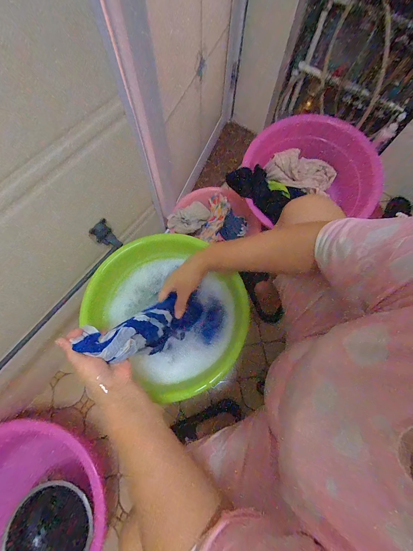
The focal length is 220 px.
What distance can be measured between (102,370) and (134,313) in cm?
19.0

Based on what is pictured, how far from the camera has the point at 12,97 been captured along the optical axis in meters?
0.394

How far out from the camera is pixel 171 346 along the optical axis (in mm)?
476

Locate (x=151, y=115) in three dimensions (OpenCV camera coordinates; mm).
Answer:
(-171, -494, 688)

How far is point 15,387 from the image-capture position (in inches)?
25.17

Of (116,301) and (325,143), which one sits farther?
(325,143)

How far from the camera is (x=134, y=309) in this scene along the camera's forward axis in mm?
519

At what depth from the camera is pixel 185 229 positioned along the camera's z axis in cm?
80.0

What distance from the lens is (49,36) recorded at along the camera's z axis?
33.6 cm

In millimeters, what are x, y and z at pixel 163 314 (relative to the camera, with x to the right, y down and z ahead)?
(-81, 74, 419)

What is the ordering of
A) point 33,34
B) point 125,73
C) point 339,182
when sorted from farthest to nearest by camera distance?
point 339,182
point 125,73
point 33,34

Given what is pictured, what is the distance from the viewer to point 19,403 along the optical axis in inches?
25.10

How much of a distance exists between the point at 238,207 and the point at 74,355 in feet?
2.389

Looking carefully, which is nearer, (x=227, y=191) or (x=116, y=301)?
(x=116, y=301)

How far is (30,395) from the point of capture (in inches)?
25.79

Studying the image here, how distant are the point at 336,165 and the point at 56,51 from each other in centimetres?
84.0

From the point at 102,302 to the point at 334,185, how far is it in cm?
85.7

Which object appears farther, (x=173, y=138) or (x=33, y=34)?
(x=173, y=138)

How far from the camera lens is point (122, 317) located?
50.5 centimetres

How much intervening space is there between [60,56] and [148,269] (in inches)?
15.47

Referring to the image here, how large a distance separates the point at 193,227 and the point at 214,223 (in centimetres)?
8.2

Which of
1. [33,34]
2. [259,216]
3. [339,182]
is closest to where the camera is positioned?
[33,34]

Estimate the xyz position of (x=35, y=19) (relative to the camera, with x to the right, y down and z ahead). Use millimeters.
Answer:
(-247, -370, 322)
